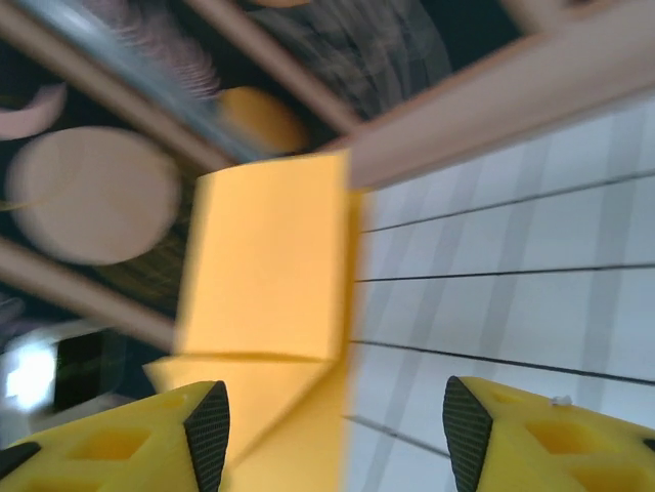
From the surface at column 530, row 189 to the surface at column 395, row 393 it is 11.5 inches.
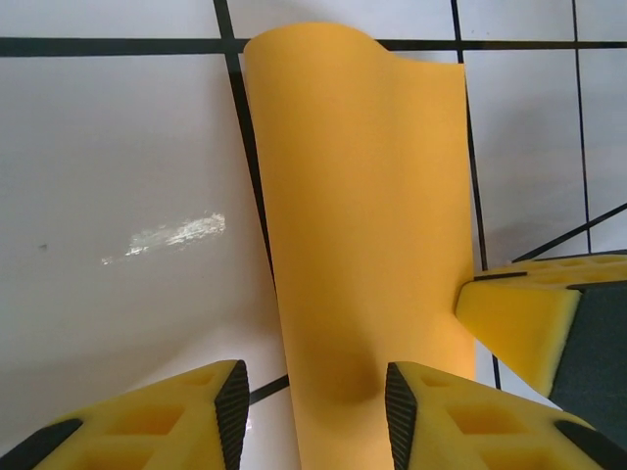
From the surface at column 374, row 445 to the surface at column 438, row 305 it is 2.2 inches.
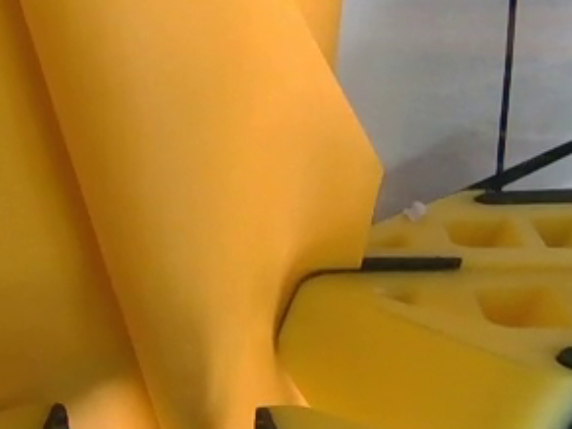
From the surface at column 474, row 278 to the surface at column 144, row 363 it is 1.9 inches.
